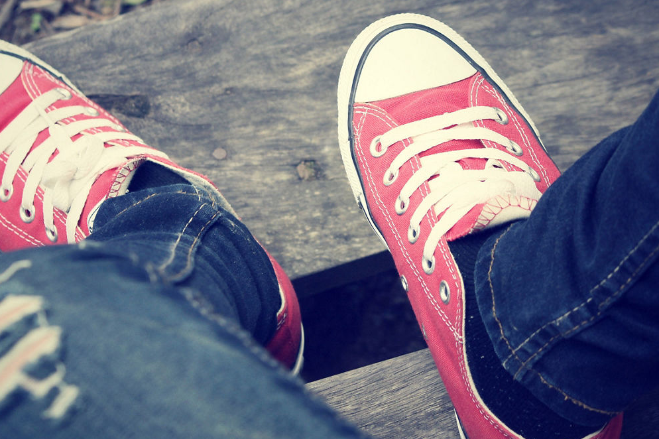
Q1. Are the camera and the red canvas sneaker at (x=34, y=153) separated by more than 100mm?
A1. Yes

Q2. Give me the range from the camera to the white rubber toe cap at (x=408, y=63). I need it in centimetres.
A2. The camera is 35.5cm from the white rubber toe cap at (x=408, y=63).

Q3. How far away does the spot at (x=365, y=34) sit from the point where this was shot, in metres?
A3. Close to 0.348m.

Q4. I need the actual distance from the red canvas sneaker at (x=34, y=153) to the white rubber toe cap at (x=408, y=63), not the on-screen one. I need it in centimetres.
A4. Straight line: 23.2cm.

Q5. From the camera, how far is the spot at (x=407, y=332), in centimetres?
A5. Roughly 43.4cm.

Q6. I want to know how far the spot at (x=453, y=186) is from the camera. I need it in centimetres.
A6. I'd say 32.2cm.

